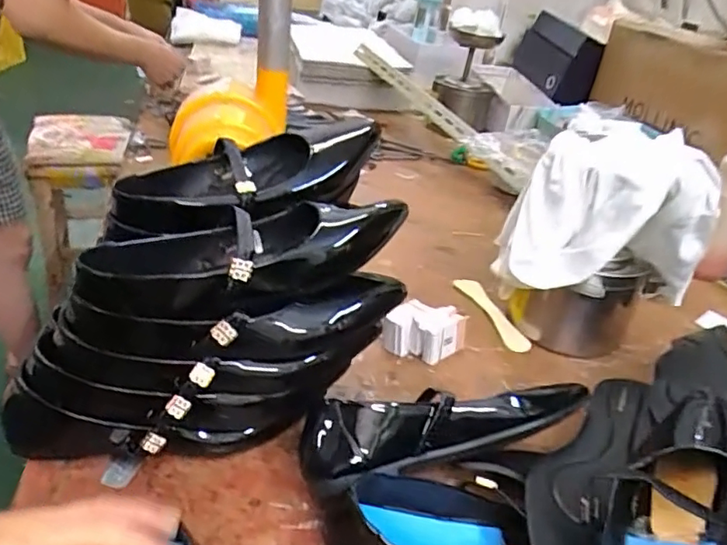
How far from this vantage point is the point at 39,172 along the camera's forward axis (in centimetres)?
138.5

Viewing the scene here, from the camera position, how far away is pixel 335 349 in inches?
16.91

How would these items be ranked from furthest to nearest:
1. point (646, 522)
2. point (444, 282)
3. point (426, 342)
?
point (444, 282) > point (426, 342) > point (646, 522)

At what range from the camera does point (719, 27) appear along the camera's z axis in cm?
123.8

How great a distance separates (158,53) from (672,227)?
1.035m

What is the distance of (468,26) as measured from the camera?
1.141 meters

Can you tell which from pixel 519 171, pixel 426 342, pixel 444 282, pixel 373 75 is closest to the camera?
pixel 426 342

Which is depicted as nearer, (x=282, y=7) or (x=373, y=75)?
(x=282, y=7)

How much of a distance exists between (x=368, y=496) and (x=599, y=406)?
22.9cm

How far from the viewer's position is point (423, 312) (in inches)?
23.52

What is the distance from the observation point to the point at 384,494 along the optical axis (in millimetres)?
385

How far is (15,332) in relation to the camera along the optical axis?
1.174 metres

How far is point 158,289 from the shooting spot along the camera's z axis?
0.394 meters

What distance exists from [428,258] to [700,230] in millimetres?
333

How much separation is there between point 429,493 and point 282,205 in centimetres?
24.6

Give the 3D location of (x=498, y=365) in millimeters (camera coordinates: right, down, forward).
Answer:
(145, 100, 601)

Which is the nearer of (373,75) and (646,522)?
(646,522)

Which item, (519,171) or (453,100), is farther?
(453,100)

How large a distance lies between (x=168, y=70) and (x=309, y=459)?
1.034 m

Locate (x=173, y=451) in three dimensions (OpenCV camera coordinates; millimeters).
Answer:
(-149, 140, 439)

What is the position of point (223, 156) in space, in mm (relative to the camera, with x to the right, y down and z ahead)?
(-126, -104, 503)

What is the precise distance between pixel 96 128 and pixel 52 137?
0.133m

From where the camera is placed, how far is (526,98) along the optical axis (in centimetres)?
133.7
